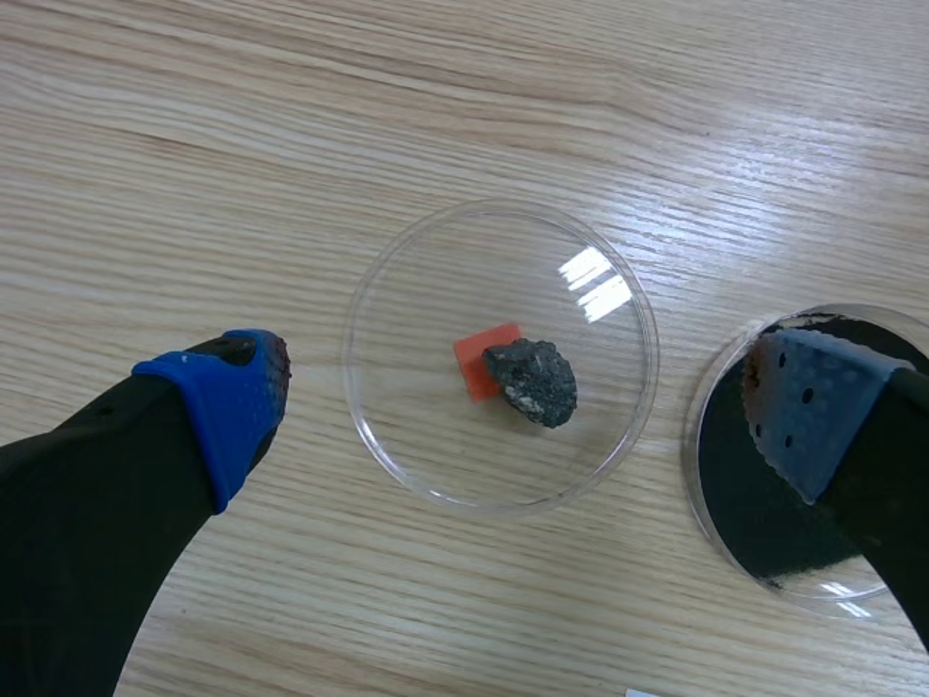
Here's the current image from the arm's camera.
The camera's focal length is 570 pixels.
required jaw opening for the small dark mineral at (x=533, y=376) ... 0.8 inches
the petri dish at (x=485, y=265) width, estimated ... 3.9 inches
